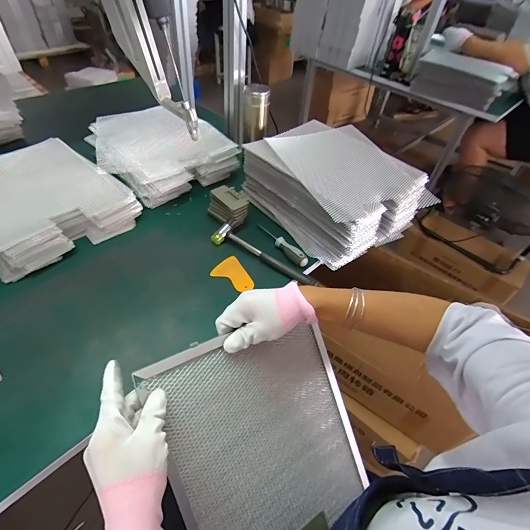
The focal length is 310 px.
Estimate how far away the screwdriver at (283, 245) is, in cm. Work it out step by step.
Edge pixels: (259, 224), (305, 266)
True size across the line of sight ≈ 13.5 cm
Size in the image = √((305 − 259)² + (266 − 224)²) = 62 px
Depth = focal length × true size ÷ size in the image = 310 × 13.5 ÷ 62 = 67.5 cm
